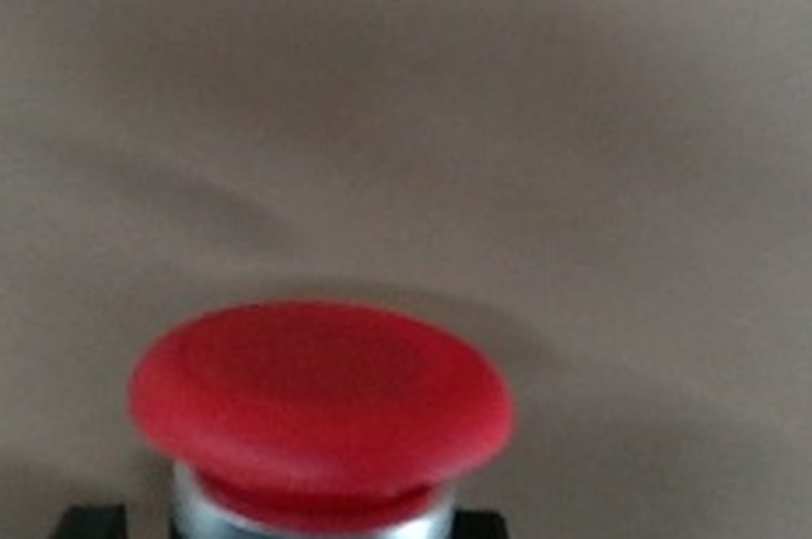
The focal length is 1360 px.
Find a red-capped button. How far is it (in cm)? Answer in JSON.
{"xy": [320, 414], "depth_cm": 13.5}
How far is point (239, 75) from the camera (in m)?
0.166
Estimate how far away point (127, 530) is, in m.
0.164
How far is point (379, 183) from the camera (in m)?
0.169
